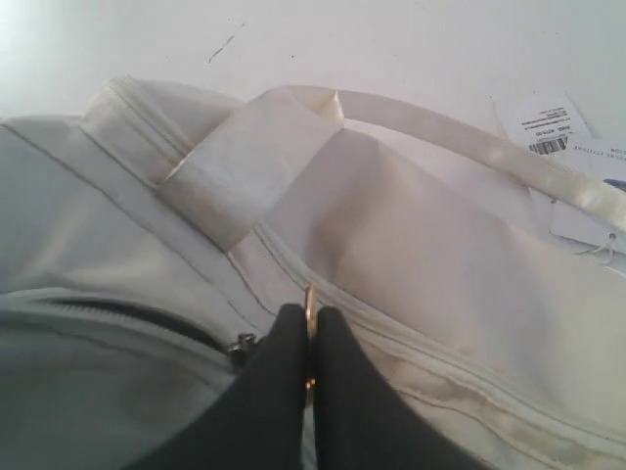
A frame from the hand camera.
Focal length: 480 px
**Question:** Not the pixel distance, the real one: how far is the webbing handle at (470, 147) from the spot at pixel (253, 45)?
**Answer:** 7.1 inches

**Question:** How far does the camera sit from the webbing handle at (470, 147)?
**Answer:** 12.8 inches

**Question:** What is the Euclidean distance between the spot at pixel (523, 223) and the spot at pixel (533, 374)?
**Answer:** 3.6 inches

